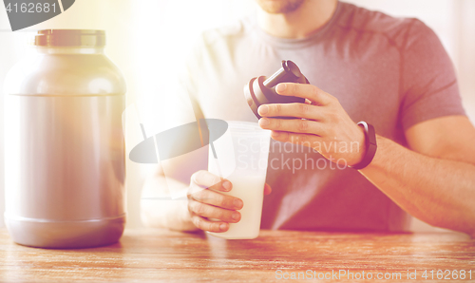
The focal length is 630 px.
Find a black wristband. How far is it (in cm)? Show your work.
Location: (368, 145)
Opposite edges: (364, 167), (370, 124)
Span in pixels = sqrt((370 - 364)^2 + (167 - 124)^2) = 43 px
Physical span: about 6.1 cm
Distance from the camera = focal length * physical span / span in pixels = 630 * 6.1 / 43 = 89.4 cm
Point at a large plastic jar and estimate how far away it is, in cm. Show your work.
Location: (64, 143)
Opposite edges: (64, 246), (66, 29)
Span in pixels = sqrt((66 - 64)^2 + (246 - 29)^2) = 217 px
Physical span: about 26.6 cm
Distance from the camera = focal length * physical span / span in pixels = 630 * 26.6 / 217 = 77.2 cm
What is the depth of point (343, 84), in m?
1.198
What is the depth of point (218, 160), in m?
0.821
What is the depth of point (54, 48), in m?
0.772
